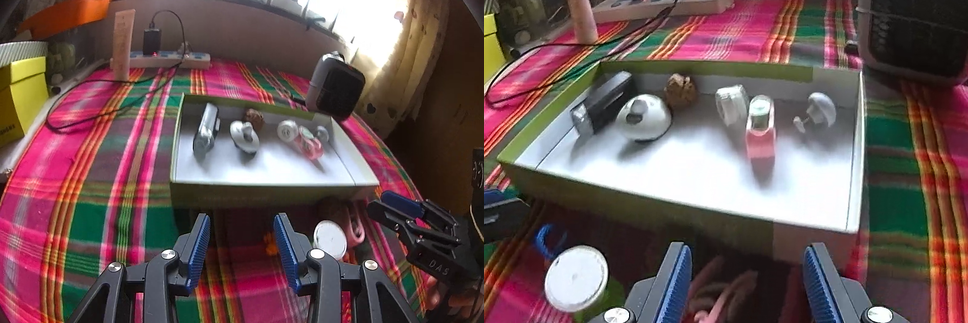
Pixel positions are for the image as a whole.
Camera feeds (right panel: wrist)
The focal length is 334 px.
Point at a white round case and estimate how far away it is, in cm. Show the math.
Location: (731, 103)
Edges: (729, 86), (737, 131)
Size in pixels = sqrt((737 - 729)^2 + (131 - 86)^2) = 46 px
Physical size: about 3.5 cm
Depth = focal length * physical size / size in pixels = 334 * 3.5 / 46 = 25.4 cm
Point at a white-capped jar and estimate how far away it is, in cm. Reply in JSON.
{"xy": [577, 277], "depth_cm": 13.4}
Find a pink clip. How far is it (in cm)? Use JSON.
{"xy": [717, 305], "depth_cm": 13.6}
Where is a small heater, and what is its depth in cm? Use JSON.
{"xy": [922, 13], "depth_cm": 23.2}
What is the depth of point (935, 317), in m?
0.133
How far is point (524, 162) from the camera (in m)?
0.219
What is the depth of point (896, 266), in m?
0.157
